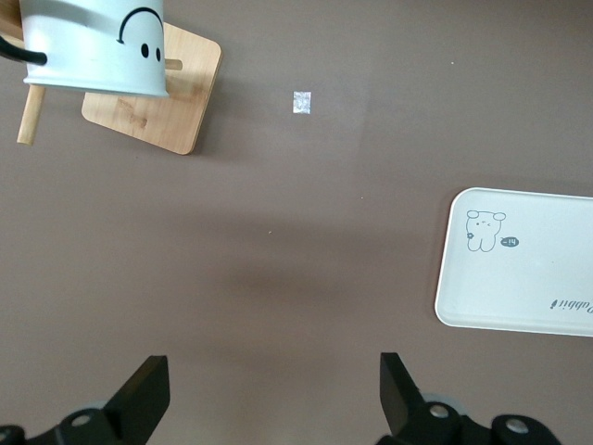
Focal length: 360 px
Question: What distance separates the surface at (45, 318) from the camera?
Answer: approximately 57.0 centimeters

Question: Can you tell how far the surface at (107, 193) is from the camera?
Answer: approximately 53.3 centimeters

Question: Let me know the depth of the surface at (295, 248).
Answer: approximately 54.9 centimeters

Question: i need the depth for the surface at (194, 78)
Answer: approximately 49.2 centimeters

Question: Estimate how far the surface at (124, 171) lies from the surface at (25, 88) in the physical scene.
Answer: approximately 17.6 centimeters

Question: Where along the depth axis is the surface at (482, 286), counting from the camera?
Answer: approximately 55.9 centimeters

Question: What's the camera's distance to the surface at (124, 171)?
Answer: approximately 52.7 centimeters

